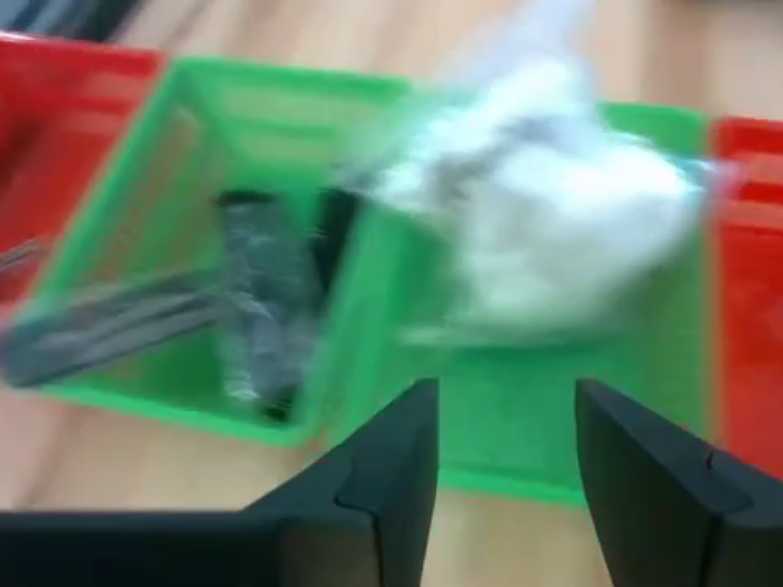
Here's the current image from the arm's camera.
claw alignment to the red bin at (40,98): left 23 cm, up 6 cm
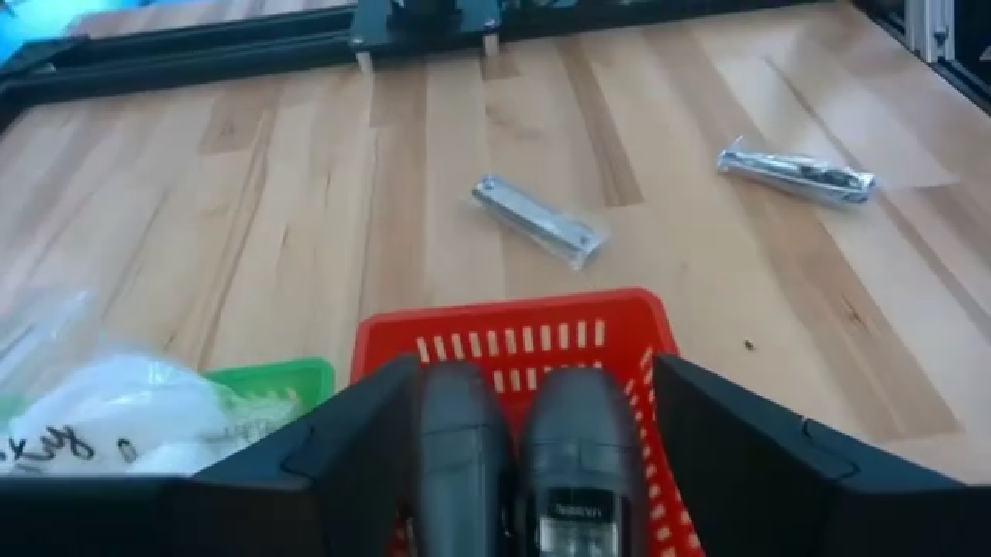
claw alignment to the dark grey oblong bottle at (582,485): right 2 cm, down 6 cm
